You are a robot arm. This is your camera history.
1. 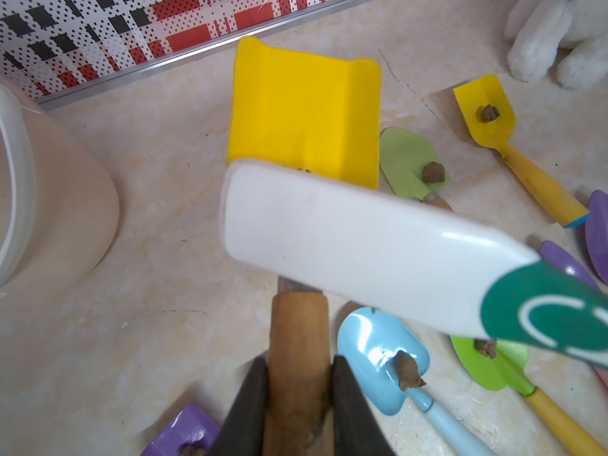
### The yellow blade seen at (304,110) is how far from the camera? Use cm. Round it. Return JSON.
{"estimate_cm": 13}

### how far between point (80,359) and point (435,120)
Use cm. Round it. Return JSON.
{"estimate_cm": 49}

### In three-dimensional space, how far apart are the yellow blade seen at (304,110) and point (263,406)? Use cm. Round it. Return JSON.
{"estimate_cm": 11}

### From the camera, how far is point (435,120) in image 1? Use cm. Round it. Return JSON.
{"estimate_cm": 35}

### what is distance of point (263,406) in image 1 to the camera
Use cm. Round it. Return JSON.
{"estimate_cm": 8}

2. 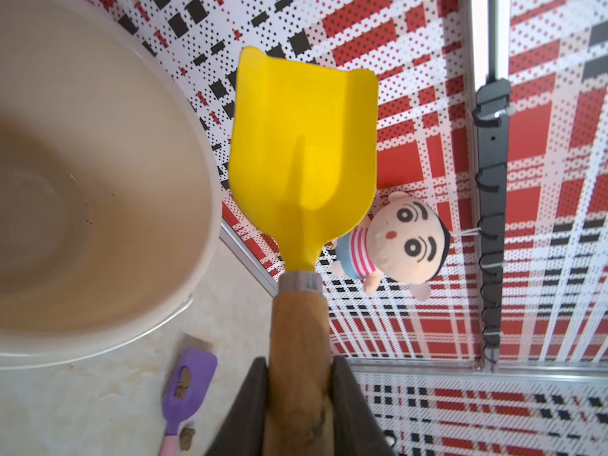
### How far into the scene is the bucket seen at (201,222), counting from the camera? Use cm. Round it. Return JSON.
{"estimate_cm": 24}

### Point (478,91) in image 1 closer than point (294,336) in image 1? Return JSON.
{"estimate": false}

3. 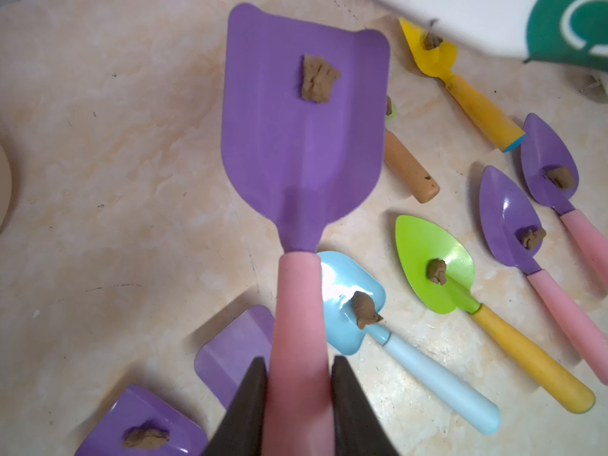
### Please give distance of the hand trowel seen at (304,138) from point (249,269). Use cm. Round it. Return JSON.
{"estimate_cm": 16}

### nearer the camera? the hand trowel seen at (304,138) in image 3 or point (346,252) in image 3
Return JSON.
{"estimate": "hand trowel seen at (304,138) in image 3"}

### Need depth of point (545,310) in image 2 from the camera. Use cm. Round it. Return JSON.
{"estimate_cm": 54}

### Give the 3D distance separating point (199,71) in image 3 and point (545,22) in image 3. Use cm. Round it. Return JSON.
{"estimate_cm": 30}

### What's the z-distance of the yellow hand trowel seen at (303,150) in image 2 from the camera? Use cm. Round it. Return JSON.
{"estimate_cm": 12}

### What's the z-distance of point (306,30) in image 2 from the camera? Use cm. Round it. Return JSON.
{"estimate_cm": 29}

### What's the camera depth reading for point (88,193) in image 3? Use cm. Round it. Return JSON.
{"estimate_cm": 24}

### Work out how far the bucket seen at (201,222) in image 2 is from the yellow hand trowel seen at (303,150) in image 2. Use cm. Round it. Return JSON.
{"estimate_cm": 15}

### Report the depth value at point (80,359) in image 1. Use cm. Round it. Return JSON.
{"estimate_cm": 26}

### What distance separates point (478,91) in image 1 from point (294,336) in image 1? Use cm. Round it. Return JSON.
{"estimate_cm": 40}

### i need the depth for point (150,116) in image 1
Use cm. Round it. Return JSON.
{"estimate_cm": 35}

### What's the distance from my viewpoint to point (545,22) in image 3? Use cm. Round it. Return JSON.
{"estimate_cm": 8}

